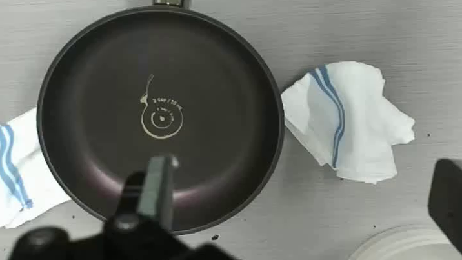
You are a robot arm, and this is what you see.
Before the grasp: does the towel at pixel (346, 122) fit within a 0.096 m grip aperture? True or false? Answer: false
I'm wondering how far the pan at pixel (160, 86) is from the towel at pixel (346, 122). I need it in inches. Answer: The distance is about 10.3 in.
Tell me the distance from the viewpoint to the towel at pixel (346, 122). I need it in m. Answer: Estimated at 0.655 m.
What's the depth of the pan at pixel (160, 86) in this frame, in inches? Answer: The depth is 25.1 in.
